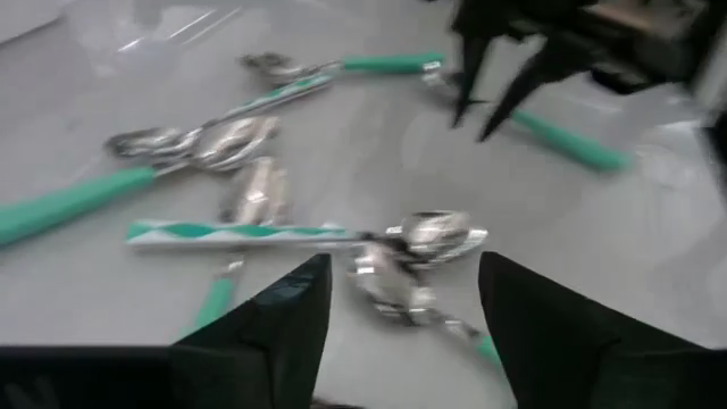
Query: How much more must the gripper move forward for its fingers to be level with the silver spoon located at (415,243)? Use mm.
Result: About 101 millimetres along the axis.
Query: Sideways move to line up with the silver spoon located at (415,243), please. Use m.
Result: Roughly 0.018 metres right.
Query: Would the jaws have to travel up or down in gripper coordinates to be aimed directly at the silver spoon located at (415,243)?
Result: Go down.
